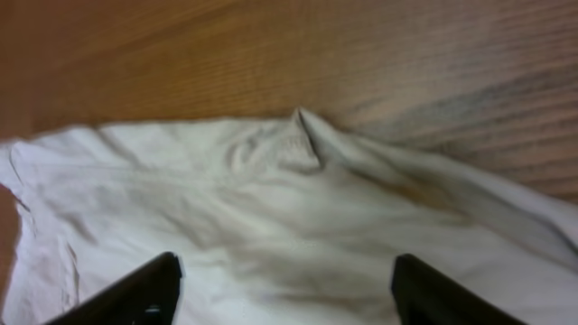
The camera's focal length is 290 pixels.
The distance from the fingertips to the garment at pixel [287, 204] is 12 cm.
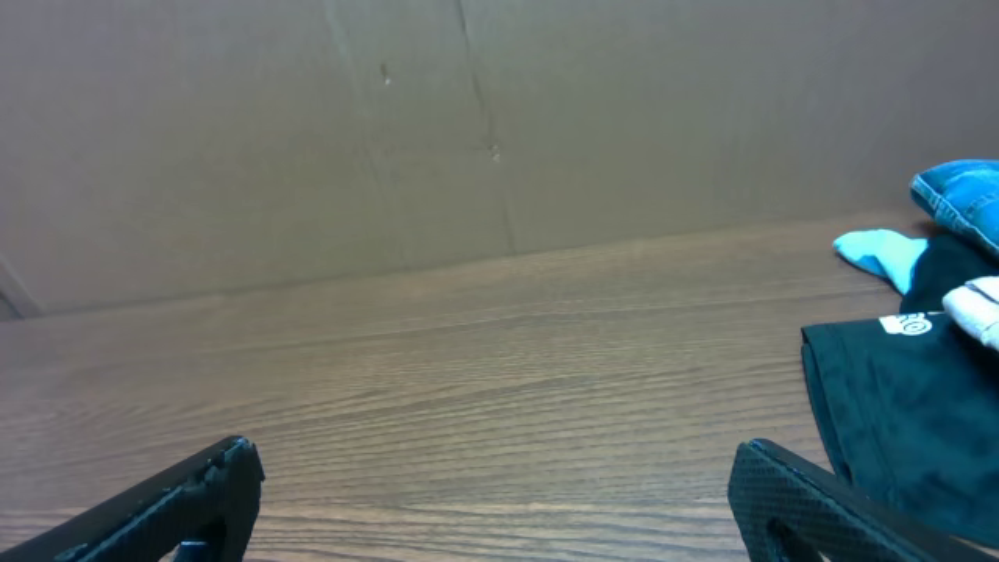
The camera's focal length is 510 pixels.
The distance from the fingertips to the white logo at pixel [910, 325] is 38 cm.
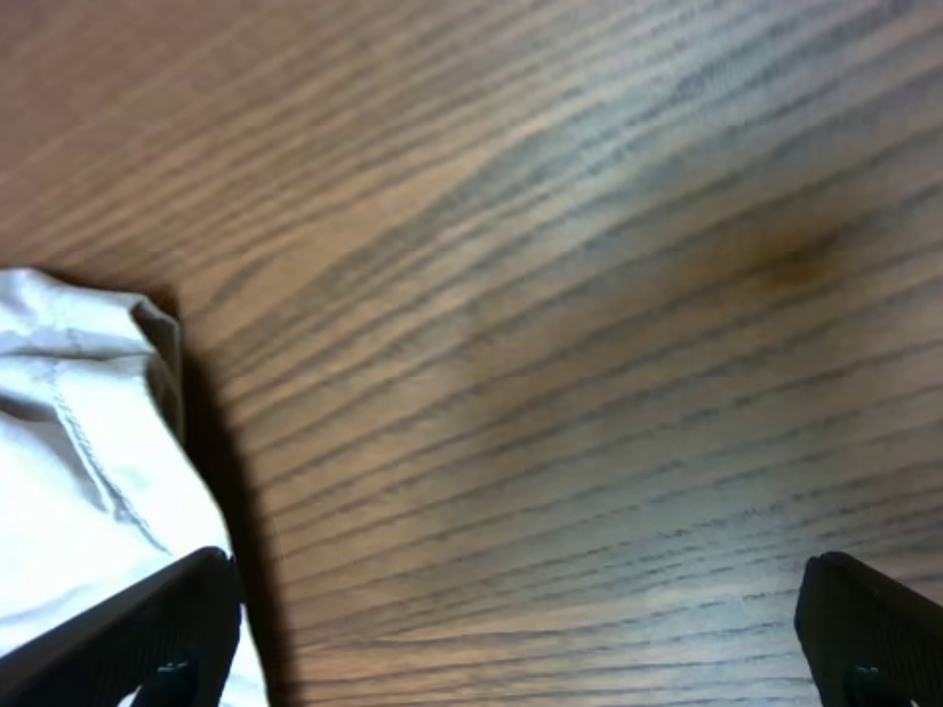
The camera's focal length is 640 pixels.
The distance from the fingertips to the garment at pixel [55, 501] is 19 cm.
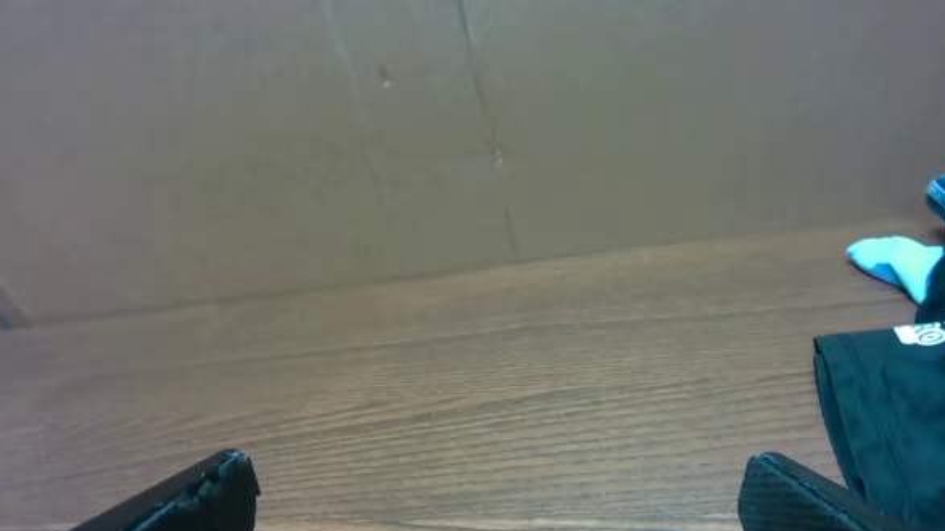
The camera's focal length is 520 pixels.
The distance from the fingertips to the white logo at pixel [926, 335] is 38 cm.
